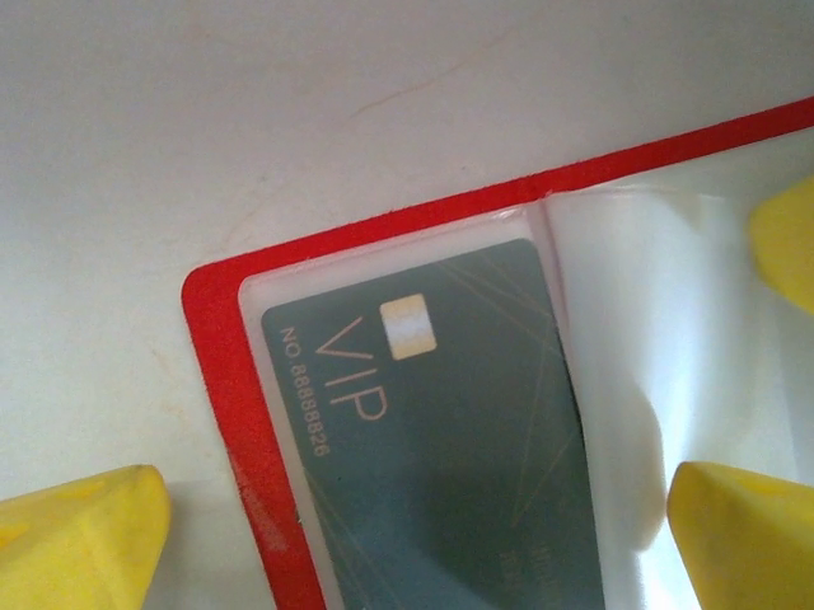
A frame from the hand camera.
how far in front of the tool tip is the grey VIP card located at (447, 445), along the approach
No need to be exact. That'd be 1 cm.
